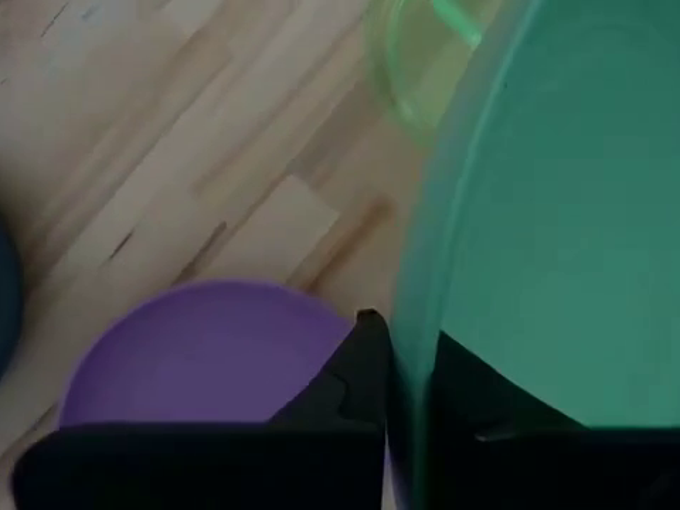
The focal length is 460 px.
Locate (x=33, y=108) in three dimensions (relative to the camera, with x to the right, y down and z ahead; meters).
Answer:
(-0.168, -0.081, 0.257)

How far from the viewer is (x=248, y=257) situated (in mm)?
280

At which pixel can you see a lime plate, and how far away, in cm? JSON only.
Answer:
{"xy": [432, 57], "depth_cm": 27.7}

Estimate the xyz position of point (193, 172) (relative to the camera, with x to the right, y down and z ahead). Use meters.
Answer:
(-0.085, -0.048, 0.271)

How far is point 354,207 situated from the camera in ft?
0.929

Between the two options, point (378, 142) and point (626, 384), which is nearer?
point (626, 384)

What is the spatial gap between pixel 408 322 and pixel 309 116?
0.712 ft

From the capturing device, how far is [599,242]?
0.435ft

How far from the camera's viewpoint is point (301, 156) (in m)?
0.276

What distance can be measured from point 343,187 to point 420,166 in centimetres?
5.0

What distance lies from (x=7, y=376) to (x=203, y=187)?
0.521 feet

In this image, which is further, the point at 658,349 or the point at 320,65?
the point at 320,65

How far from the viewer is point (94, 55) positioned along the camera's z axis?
0.258 meters

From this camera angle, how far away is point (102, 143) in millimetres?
263

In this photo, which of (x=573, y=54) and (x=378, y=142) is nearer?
(x=573, y=54)

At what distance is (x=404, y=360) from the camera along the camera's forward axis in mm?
81

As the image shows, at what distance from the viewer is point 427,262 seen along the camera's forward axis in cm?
7.8
